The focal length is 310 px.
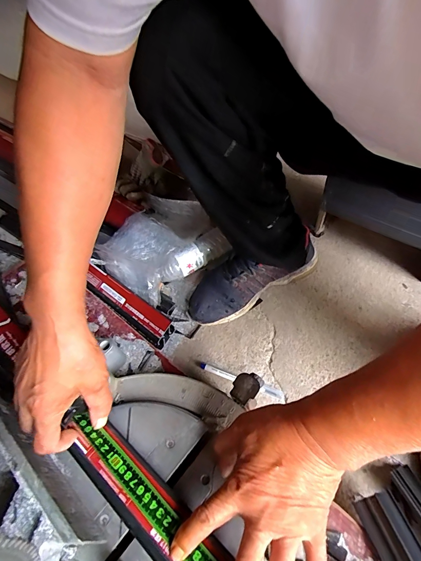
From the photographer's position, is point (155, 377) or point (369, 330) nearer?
point (155, 377)

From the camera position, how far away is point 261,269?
22.15 inches

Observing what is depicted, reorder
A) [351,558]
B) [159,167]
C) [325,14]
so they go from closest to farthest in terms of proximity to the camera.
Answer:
[325,14] < [351,558] < [159,167]

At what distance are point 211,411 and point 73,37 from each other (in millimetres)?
405

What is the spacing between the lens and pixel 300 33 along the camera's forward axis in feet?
0.659

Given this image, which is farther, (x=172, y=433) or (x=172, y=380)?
(x=172, y=380)

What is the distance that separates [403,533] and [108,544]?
325mm

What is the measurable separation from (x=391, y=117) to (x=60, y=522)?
434 mm

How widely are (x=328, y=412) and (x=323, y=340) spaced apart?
1.029 ft

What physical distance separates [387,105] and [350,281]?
1.494ft

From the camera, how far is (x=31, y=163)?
264 millimetres

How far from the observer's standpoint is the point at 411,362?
0.220m

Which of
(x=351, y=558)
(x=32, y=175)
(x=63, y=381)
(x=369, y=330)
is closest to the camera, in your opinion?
(x=32, y=175)

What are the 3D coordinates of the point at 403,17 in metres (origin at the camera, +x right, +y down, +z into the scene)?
(0.103, -0.140, 0.167)

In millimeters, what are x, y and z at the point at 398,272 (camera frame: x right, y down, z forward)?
(373, -17, 623)

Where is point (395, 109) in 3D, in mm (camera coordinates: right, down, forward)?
(128, -118, 217)

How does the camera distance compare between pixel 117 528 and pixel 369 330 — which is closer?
pixel 117 528

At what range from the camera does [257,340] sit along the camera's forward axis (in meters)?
0.566

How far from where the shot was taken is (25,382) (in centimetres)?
30.8

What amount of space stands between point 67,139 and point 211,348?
0.406 metres

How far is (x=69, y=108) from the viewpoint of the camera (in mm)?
256

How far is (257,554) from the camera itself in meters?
0.261

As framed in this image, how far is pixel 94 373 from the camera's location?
0.322 meters
